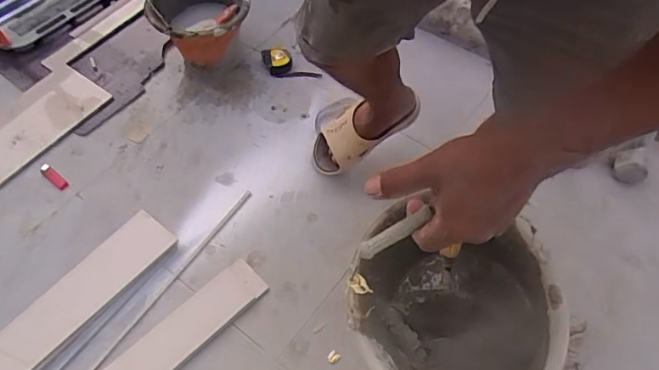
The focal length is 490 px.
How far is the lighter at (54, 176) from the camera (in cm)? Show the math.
Endpoints: (41, 165), (66, 188)
Physical size ≈ 7.9 cm
Size in pixels = √((66 − 41)² + (188 − 165)²) = 34 px
Distance from the camera = focal length × physical size / size in pixels = 490 × 7.9 / 34 = 113.9 cm
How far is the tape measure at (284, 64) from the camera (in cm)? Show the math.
Endpoints: (260, 52), (322, 76)
Physical size ≈ 18.0 cm
Size in pixels = √((322 − 260)² + (76 − 52)²) = 66 px
Distance from the camera = focal length × physical size / size in pixels = 490 × 18.0 / 66 = 133.6 cm
